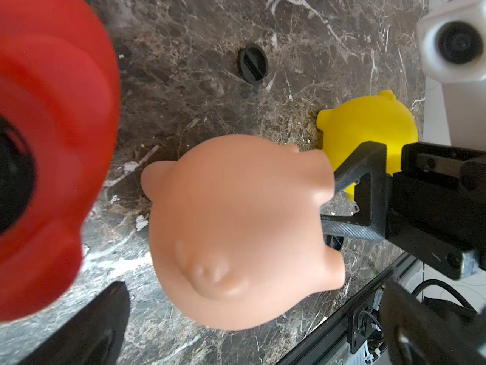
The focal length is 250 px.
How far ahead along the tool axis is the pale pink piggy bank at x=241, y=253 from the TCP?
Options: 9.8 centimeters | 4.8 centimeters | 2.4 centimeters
2.4 centimeters
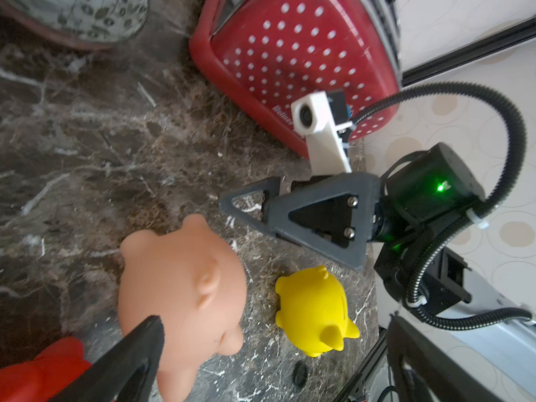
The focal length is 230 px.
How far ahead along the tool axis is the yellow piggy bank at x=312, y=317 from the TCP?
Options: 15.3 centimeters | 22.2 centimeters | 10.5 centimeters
15.3 centimeters
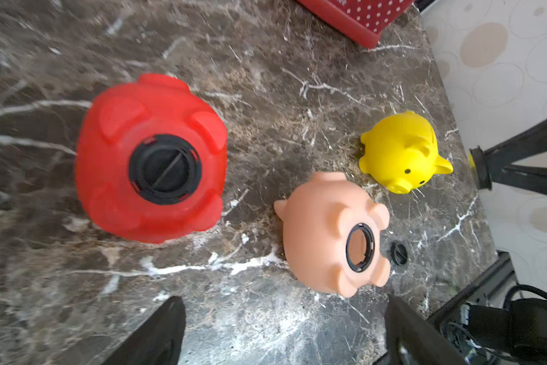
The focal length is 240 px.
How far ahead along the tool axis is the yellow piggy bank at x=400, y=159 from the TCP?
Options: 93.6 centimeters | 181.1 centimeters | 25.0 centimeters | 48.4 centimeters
25.0 centimeters
